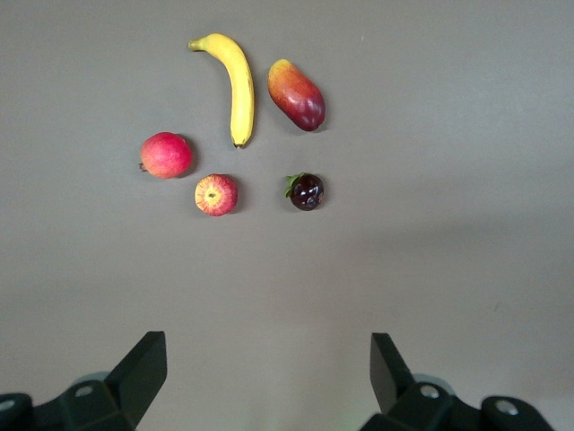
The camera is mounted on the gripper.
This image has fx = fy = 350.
What is the 3D position of the apple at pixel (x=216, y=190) relative to the camera, given as x, y, z in cm with axes x forward, y left, z up?
(55.9, 11.8, 4.6)
